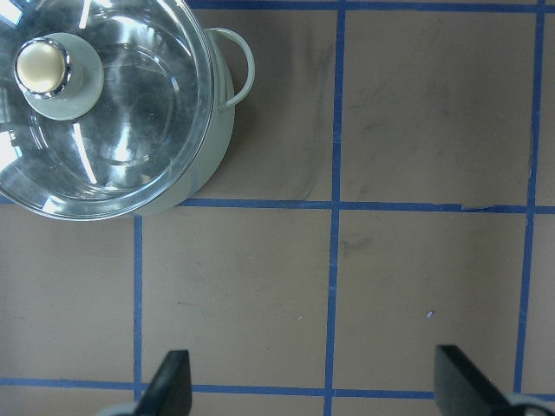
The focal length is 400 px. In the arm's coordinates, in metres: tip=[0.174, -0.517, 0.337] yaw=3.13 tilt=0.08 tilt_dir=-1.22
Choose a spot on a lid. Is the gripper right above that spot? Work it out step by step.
Lid: pixel (66, 114)
Spot straight below the gripper: (298, 250)
Offset right in the image: about -0.194 m
Offset up in the image: about 0.136 m
Image right, in the arm's axes = (cos(yaw), sin(yaw)) = (cos(3.13), sin(3.13)) = (-1.000, 0.012)
Image up, in the arm's axes = (-sin(yaw), cos(yaw)) = (-0.012, -1.000)
Move = offset right * image right + offset up * image up = -0.194 * (-1.000, 0.012) + 0.136 * (-0.012, -1.000) = (0.192, -0.138) m
Target = tip + move = (0.174, -0.517) + (0.192, -0.138) = (0.366, -0.655) m
Length of the move = sqrt(0.192^2 + (-0.138)^2) = 0.236 m
Lined up (within 0.02 m)? 0.236 >= 0.02, so no
